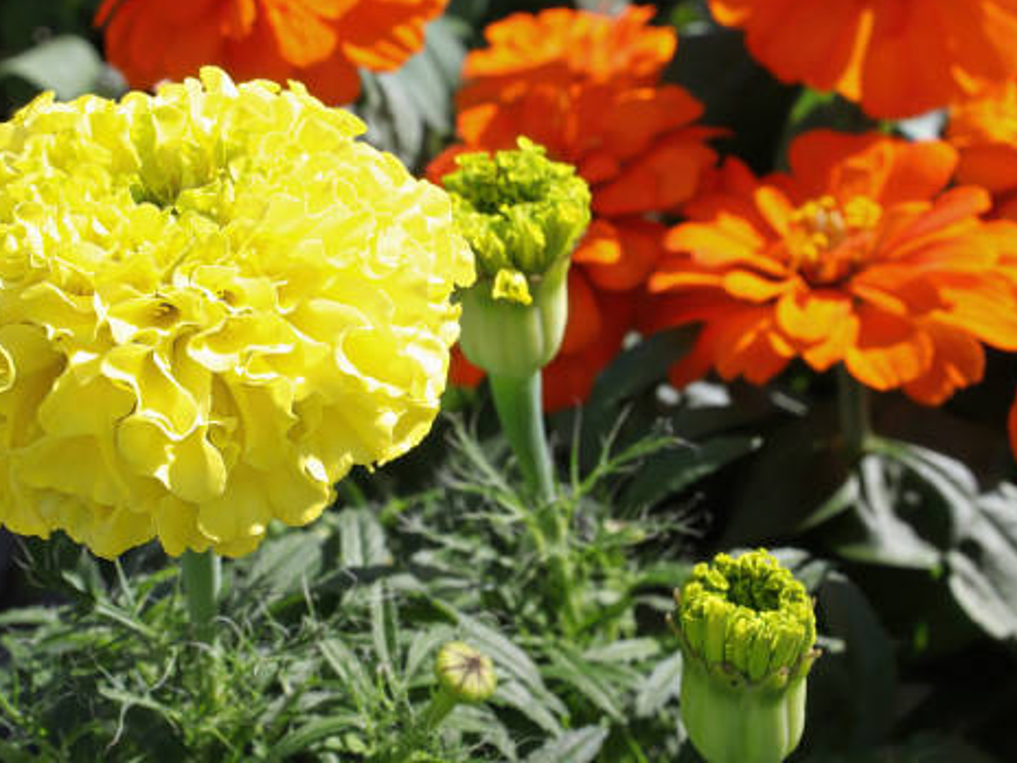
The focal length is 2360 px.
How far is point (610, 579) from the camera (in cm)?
34.5
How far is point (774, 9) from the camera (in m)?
0.378
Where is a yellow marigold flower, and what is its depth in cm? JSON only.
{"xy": [169, 314], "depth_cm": 27.6}
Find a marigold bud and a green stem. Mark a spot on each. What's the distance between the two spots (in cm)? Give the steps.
Marigold bud: at (518, 253), depth ≈ 30.3 cm
Green stem: at (527, 433), depth ≈ 32.4 cm
Offset in the image plane ≈ 2.4 cm
Depth offset = 32.4 - 30.3 = 2.1 cm
Distance = sqrt(offset in the image plane^2 + depth offset^2) = sqrt(2.4^2 + 2.1^2) = 3.2 cm
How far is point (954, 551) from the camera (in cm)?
38.0
